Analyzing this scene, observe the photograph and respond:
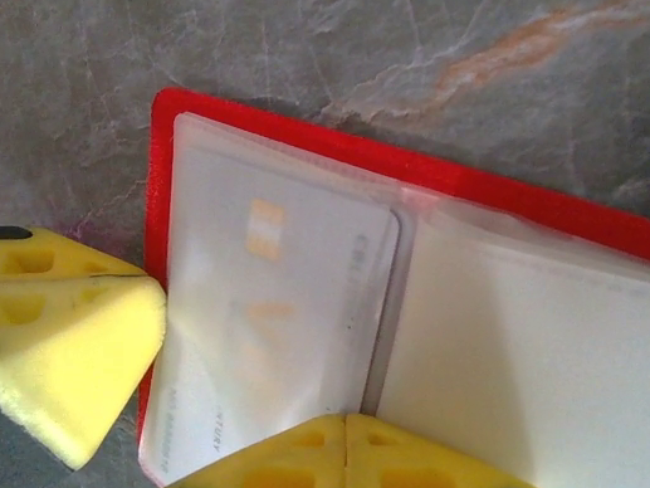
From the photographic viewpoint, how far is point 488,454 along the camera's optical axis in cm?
7.3

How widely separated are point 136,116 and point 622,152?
0.111 metres

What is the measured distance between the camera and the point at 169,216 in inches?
4.56

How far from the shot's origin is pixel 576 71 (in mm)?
66

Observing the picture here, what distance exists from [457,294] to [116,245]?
105mm

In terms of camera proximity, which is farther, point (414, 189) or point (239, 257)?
point (239, 257)

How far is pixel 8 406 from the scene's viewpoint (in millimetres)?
92

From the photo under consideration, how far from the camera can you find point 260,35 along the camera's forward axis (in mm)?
100

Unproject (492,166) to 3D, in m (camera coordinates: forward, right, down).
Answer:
(0.075, 0.026, -0.012)

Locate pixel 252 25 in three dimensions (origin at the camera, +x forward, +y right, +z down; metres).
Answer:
(0.101, -0.015, -0.044)

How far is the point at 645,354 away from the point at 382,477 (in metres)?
0.038

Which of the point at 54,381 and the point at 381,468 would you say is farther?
the point at 54,381

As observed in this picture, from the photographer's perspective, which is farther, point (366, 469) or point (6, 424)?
point (6, 424)

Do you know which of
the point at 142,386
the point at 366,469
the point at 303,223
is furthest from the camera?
the point at 142,386

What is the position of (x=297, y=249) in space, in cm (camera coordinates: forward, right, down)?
(9.2, -0.5, 0.1)

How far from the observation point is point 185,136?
4.28 inches

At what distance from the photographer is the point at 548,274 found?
0.213ft

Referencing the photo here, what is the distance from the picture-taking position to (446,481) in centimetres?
6.8

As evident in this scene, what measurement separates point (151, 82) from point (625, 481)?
4.90 inches

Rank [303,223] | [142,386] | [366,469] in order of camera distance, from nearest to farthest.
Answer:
[366,469]
[303,223]
[142,386]

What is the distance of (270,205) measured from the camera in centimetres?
9.5

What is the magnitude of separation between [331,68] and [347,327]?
0.047 m
